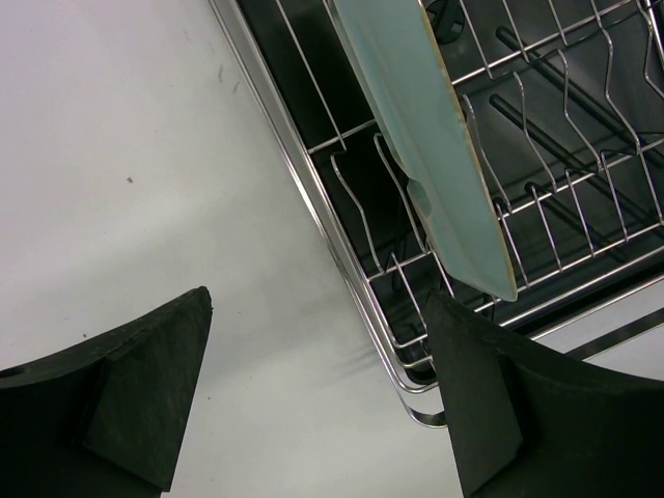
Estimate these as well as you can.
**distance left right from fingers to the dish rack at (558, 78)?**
19.1 centimetres to the right.

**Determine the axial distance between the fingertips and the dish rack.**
Around 23.7 centimetres forward.

